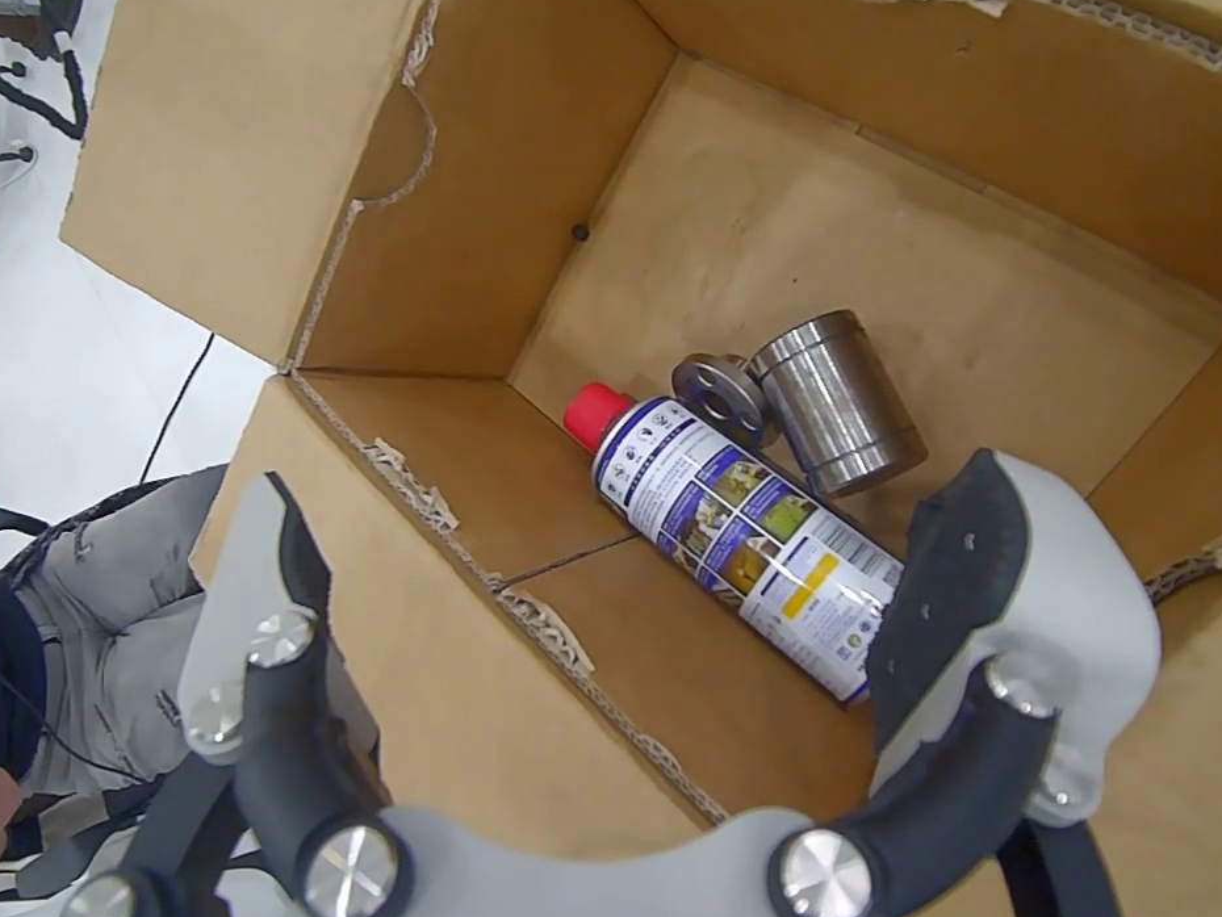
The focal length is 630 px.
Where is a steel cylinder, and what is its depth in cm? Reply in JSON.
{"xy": [837, 421], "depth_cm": 26.6}
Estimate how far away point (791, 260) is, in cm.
31.7
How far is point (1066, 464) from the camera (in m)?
0.262
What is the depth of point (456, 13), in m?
0.237
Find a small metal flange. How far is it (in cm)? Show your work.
Position in the image: (725, 393)
Opposite edges: (682, 361), (772, 424)
Size in pixels = sqrt((772 - 682)**2 + (424 - 361)**2) = 110 px
Real size ~ 5.4 cm
Depth = focal length * real size / size in pixels = 630 * 5.4 / 110 = 30.9 cm
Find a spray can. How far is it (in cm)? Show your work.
Position in the image: (745, 524)
Opposite edges: (700, 585), (789, 480)
Size in pixels = sqrt((789 - 700)**2 + (585 - 480)**2) = 138 px
Real size ~ 6.2 cm
Depth = focal length * real size / size in pixels = 630 * 6.2 / 138 = 28.3 cm
